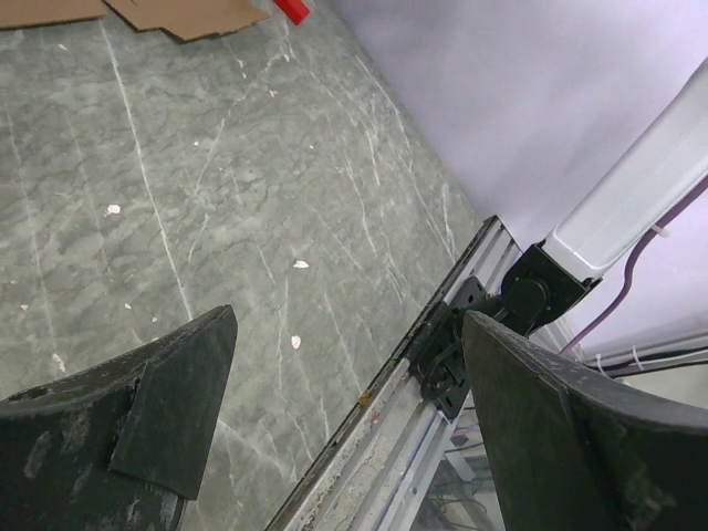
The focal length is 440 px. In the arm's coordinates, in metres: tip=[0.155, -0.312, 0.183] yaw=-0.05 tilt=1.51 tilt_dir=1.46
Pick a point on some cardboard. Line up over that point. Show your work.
Cardboard: pixel (188, 19)
Spot straight below the gripper: (168, 424)
Gap right in the image ≈ -0.082 m (measured parallel to the ground, though from here the point appears right of the landing spot)
Gap up in the image ≈ 0.353 m
Image right, in the arm's axes = (cos(yaw), sin(yaw)) = (cos(-0.05), sin(-0.05)) = (0.999, -0.050)
Image up, in the arm's axes = (-sin(yaw), cos(yaw)) = (0.050, 0.999)
Move = gap right × image right + gap up × image up = -0.082 × (0.999, -0.050) + 0.353 × (0.050, 0.999) = (-0.064, 0.357) m
Target = tip + move = (0.155, -0.312) + (-0.064, 0.357) = (0.091, 0.045) m
Length of the move = √((-0.064)² + 0.357²) = 0.363 m
Lined up already (within 0.02 m)? 0.363 ≥ 0.02, so no
